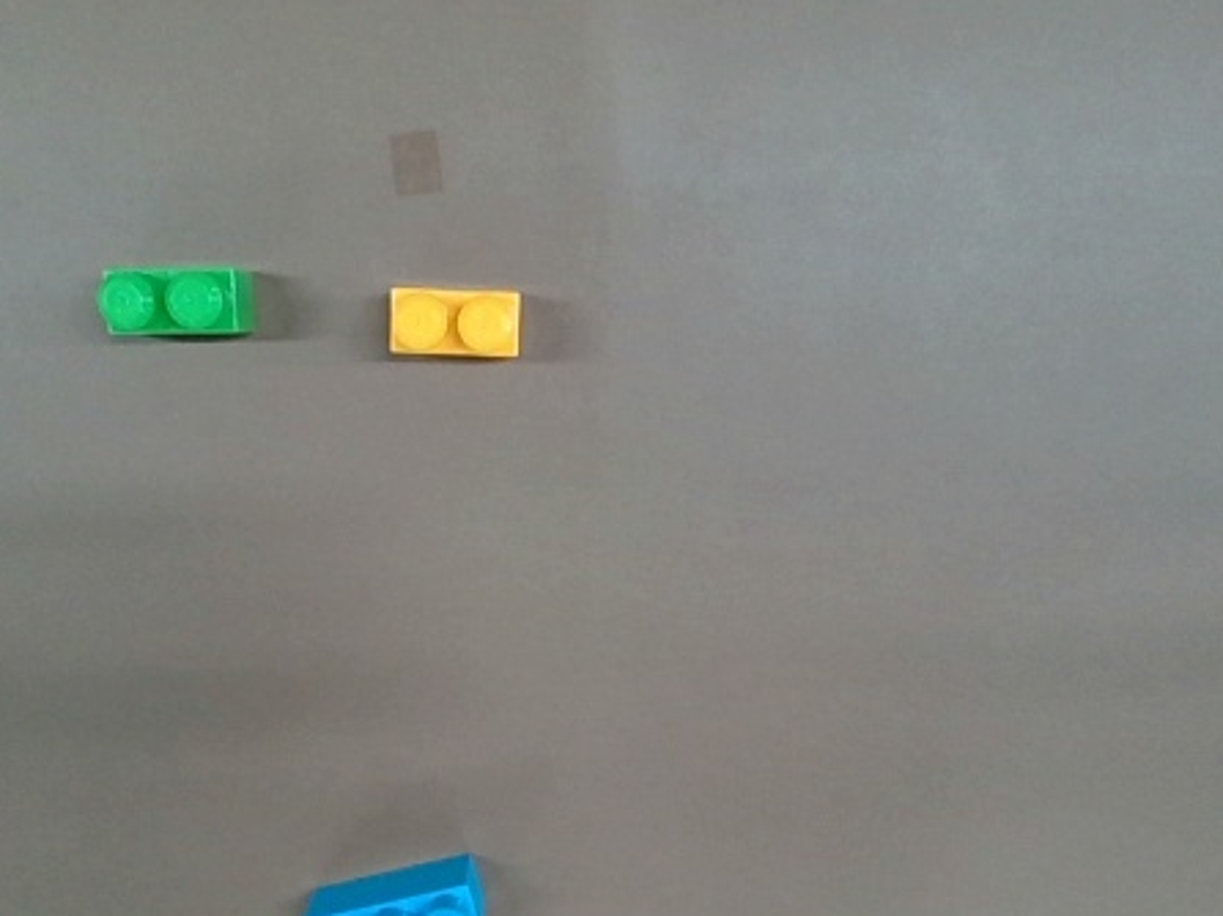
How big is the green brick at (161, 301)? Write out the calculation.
Actual span ≈ 7.2 cm
Edge pixels: (100, 301), (253, 301)
Span in the image = 253 - 100 = 153 px
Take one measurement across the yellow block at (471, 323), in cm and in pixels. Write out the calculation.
Actual span ≈ 6.1 cm
Edge pixels: (390, 320), (519, 325)
Span in the image = √((519 - 390)² + (325 - 320)²) = 129 px
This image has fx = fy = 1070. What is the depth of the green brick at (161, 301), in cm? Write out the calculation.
Depth = focal length × actual span / span in the image = 1070 × 7.2 / 153 = 50.4 cm
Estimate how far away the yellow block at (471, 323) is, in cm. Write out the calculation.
Depth = focal length × actual span / span in the image = 1070 × 6.1 / 129 = 50.6 cm
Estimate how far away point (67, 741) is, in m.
0.595
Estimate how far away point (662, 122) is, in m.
0.533
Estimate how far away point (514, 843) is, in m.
0.614
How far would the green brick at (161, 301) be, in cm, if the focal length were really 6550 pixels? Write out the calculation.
Depth = focal length × actual span / span in the image = 6550 × 7.2 / 153 = 308.2 cm
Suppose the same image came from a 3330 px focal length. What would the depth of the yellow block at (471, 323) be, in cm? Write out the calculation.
Depth = focal length × actual span / span in the image = 3330 × 6.1 / 129 = 157.5 cm
